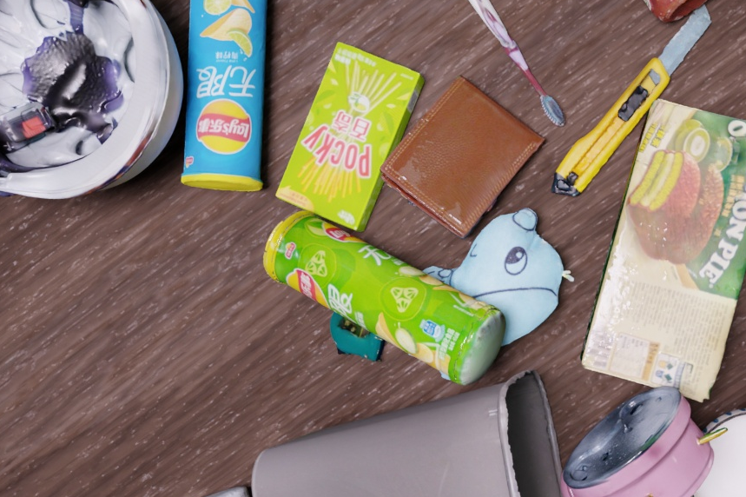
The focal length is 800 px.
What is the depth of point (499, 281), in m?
0.695
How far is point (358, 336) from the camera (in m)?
0.732
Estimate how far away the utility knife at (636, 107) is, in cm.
72.2
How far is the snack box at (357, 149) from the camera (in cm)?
74.3
